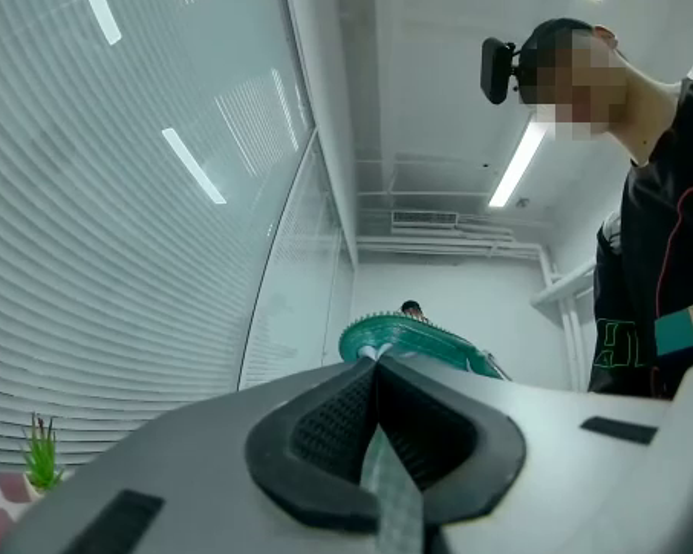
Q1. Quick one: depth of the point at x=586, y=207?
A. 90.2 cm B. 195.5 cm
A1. B.

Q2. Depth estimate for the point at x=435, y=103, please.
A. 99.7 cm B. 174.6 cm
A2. B.

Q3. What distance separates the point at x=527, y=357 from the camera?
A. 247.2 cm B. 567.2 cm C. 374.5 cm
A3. A.

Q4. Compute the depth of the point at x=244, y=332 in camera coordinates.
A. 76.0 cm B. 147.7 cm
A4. A.

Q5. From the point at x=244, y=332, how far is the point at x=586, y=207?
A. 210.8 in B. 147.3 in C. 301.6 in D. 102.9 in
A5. B.

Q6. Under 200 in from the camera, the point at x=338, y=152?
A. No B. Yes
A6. B.

